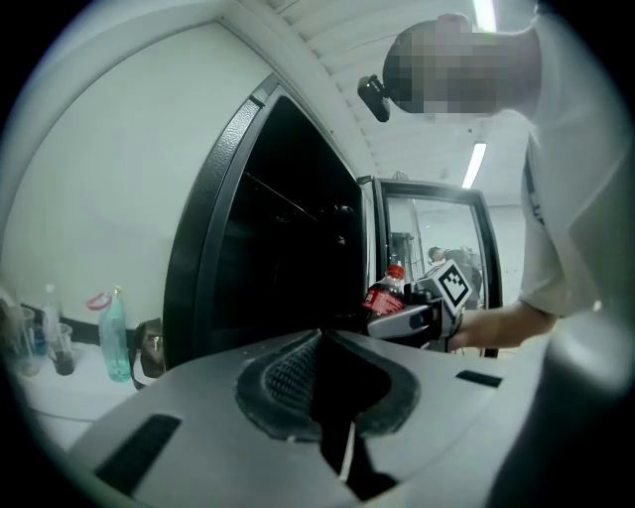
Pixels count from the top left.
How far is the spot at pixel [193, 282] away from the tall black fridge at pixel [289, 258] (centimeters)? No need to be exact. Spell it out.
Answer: forty centimetres
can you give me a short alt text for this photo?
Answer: a fisheye view from a gripper of someone using another handheld gripper next to an open black cabinet or fridge.
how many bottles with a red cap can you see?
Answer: there's one bottle with a red cap.
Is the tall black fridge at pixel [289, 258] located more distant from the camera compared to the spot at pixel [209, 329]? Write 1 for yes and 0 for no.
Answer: 1
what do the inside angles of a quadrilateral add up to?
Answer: 360 degrees
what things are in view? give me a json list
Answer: ["black fridge or cabinet", "open door", "bottle with red cap", "handheld gripper", "black and white square marker", "person", "greenish bottle", "clear cups", "ceiling lights"]
